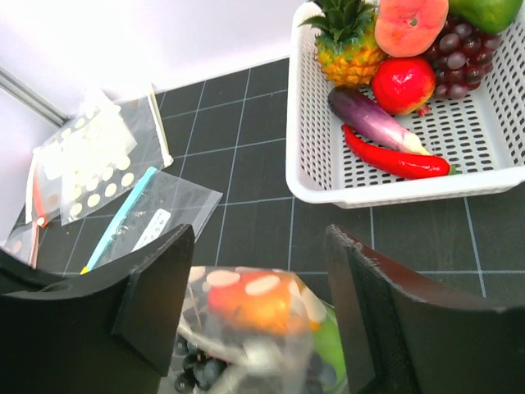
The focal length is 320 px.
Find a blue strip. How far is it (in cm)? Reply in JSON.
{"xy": [120, 215], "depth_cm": 56.3}
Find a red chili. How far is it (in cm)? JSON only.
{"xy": [408, 166], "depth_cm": 37.1}
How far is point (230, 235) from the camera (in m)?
0.465
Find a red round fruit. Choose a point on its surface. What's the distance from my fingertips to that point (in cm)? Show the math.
Where the fingertips would meet: pixel (257, 235), depth ~ 14.9 cm
Red round fruit: pixel (404, 82), depth ~ 38.7 cm
Ahead = object depth - fingertip depth = 38.7 - 14.9 = 23.8 cm
Right of the fingertips ~ 17.3 cm
Down from the fingertips ~ -15.6 cm
Straight-line distance = sqrt(ahead**2 + right**2 + down**2) = sqrt(23.8**2 + 17.3**2 + (-15.6)**2) = 33.3 cm
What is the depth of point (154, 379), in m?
0.101
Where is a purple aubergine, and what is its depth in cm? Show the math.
Position in the image: (353, 107)
Edge pixels: (369, 138), (386, 113)
Size in pixels = sqrt((386 - 369)**2 + (138 - 113)**2) = 30 px
Physical size ~ 3.7 cm
Depth = focal length * physical size / size in pixels = 320 * 3.7 / 30 = 39.5 cm
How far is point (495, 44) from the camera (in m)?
0.360
